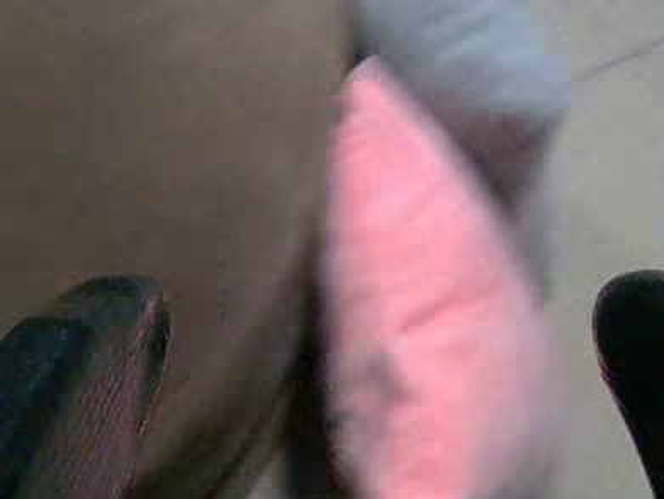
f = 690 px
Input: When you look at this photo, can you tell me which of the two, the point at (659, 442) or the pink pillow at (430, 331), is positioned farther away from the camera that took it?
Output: pink pillow at (430, 331)
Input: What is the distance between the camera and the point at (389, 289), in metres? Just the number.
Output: 0.366
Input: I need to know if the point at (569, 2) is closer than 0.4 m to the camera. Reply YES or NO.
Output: NO
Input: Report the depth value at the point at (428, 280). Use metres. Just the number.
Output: 0.372
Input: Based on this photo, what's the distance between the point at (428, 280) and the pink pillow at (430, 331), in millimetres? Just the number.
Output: 29
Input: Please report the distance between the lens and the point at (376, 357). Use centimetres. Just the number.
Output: 34.7
